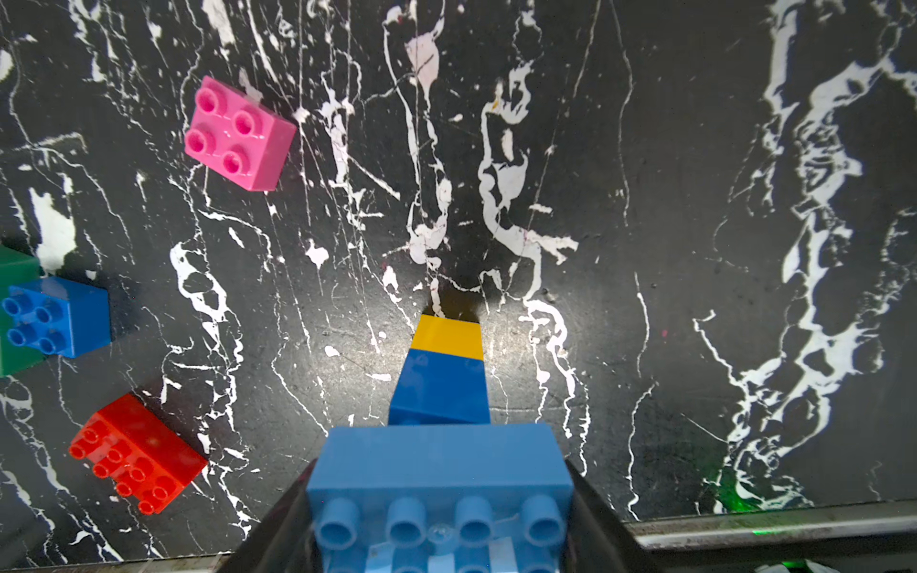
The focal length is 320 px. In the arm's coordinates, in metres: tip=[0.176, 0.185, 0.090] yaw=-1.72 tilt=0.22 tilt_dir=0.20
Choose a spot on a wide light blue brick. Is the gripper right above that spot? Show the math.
Wide light blue brick: pixel (439, 462)
Going straight down, the gripper lands at: (447, 473)
Offset right in the picture ≈ -0.001 m
Offset up in the picture ≈ 0.018 m
Picture right, in the arm's axes = (cos(yaw), sin(yaw)) = (cos(-1.72), sin(-1.72)) = (-0.149, -0.989)
Picture up, in the arm's axes = (-sin(yaw), cos(yaw)) = (0.989, -0.149)
Move = offset right × picture right + offset up × picture up = -0.001 × (-0.149, -0.989) + 0.018 × (0.989, -0.149) = (0.018, -0.002) m
New position = tip + move = (0.176, 0.185) + (0.018, -0.002) = (0.194, 0.183) m
Length of the move = √(0.018² + (-0.002)²) = 0.018 m
Lined up (within 0.02 m)? 0.018 < 0.02, so yes
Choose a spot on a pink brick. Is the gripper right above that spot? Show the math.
Pink brick: pixel (239, 133)
Going straight down, the gripper lands at: (447, 473)
Offset right in the picture ≈ -0.092 m
Offset up in the picture ≈ 0.097 m
Picture right, in the arm's axes = (cos(yaw), sin(yaw)) = (cos(-1.72), sin(-1.72)) = (-0.149, -0.989)
Picture up, in the arm's axes = (-sin(yaw), cos(yaw)) = (0.989, -0.149)
Move = offset right × picture right + offset up × picture up = -0.092 × (-0.149, -0.989) + 0.097 × (0.989, -0.149) = (0.110, 0.077) m
New position = tip + move = (0.176, 0.185) + (0.110, 0.077) = (0.286, 0.262) m
Length of the move = √(0.110² + 0.077²) = 0.134 m
Lined up (within 0.02 m)? 0.134 ≥ 0.02, so no
